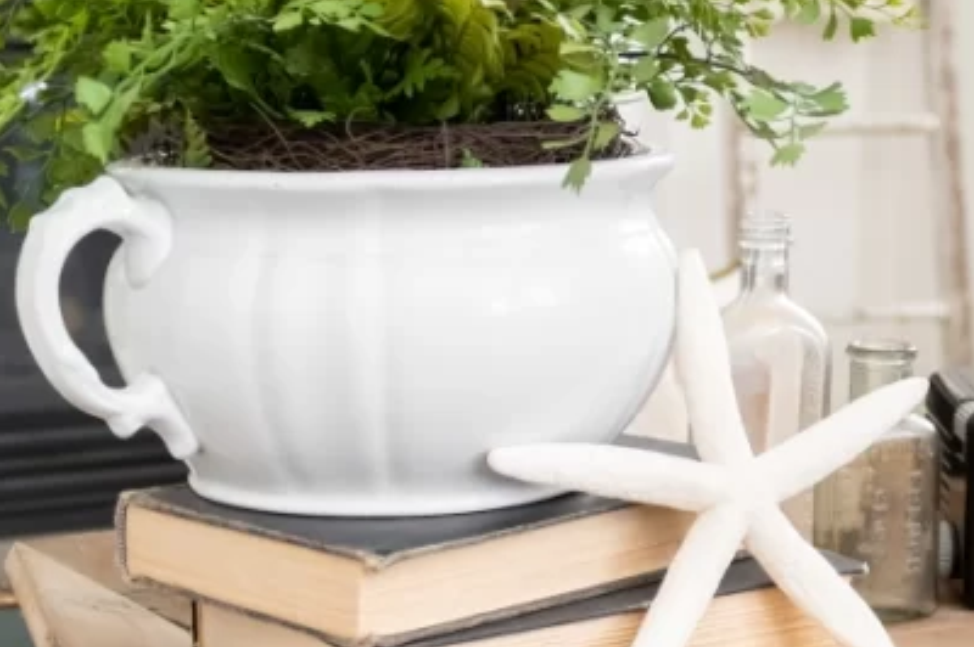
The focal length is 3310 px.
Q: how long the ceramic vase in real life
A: about 28 centimeters
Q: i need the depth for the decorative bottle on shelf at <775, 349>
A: about 172 centimeters
